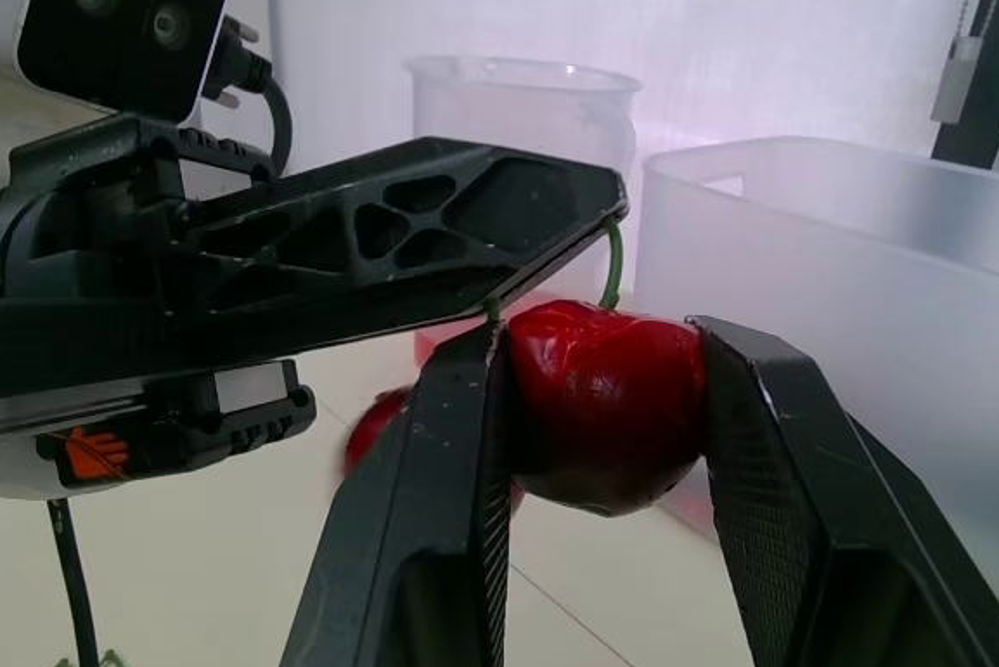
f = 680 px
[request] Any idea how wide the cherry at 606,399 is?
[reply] 1.0 inches
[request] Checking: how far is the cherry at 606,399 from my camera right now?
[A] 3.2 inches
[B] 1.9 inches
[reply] [A] 3.2 inches
